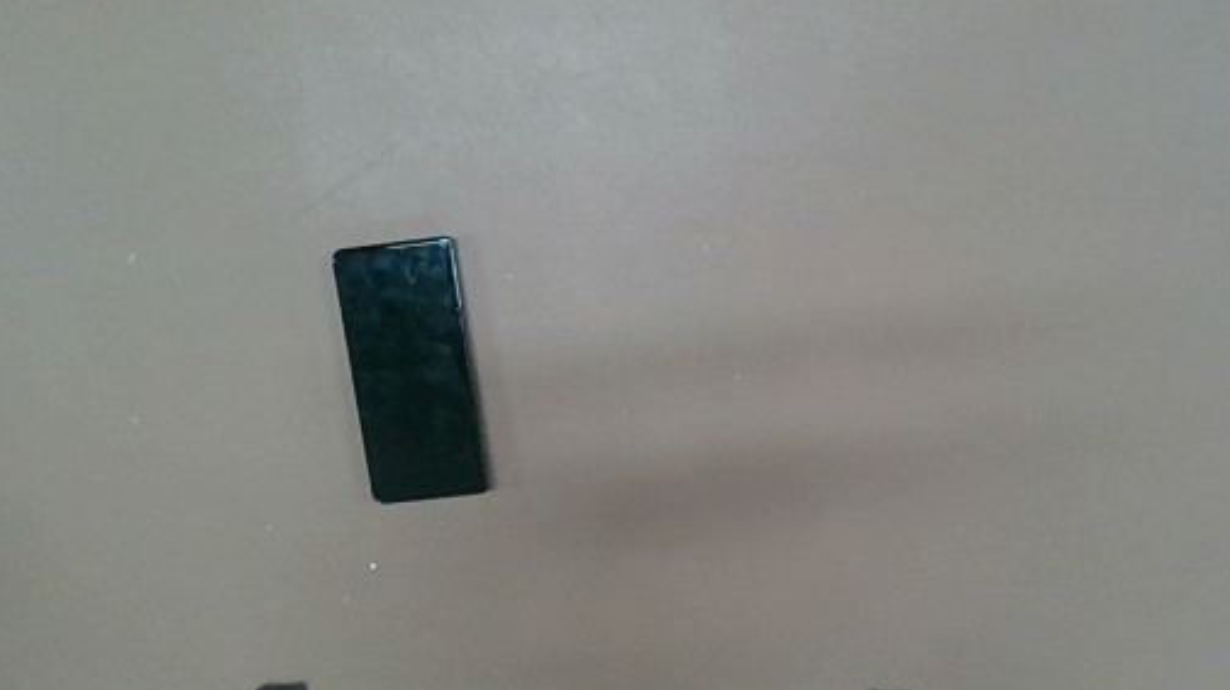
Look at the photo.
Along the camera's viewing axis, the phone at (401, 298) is 56 cm out.
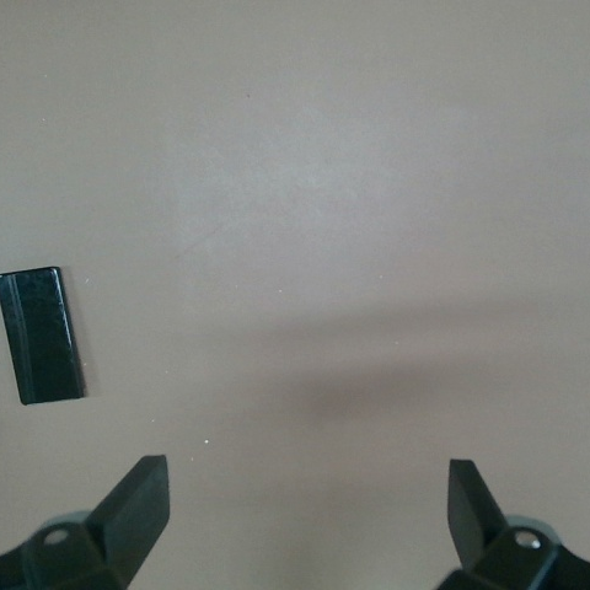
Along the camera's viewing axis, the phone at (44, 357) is 56 cm out.
